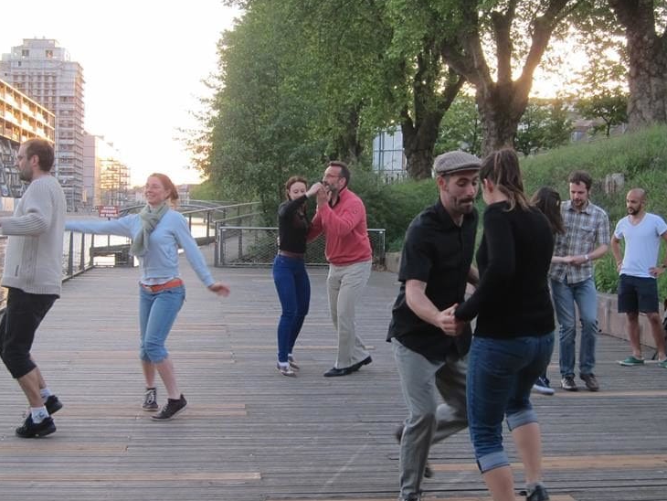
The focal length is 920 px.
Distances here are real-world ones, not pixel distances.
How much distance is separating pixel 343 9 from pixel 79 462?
24281 mm

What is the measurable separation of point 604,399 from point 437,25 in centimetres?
1859

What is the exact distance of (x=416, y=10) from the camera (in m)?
23.1

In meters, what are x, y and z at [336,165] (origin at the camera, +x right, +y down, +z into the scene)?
(0.03, -0.75, 8.12)

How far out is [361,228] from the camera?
27.6ft

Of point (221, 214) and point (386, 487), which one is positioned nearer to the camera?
point (386, 487)

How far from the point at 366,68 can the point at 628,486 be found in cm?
2638

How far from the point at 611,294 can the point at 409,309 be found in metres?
7.97

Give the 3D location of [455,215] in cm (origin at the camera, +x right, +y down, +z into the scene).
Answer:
(59, -17, 445)

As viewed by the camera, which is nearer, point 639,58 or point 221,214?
point 639,58

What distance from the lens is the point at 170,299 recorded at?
22.0 ft

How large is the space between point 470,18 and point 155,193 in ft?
65.1

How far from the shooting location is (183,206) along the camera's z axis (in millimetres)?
35676

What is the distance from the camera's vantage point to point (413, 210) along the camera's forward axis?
82.7 ft

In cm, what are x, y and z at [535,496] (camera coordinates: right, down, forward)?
(93, 113, 426)

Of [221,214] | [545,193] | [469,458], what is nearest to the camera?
[469,458]

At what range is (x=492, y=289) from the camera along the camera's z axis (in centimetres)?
394

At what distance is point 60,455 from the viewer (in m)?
5.67

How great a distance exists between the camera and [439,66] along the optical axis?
33462 millimetres

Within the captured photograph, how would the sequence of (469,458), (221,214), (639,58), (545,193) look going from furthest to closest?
(221,214), (639,58), (545,193), (469,458)

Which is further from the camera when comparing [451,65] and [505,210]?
[451,65]

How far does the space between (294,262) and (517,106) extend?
18.8 metres

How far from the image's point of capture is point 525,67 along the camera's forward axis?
2647 centimetres
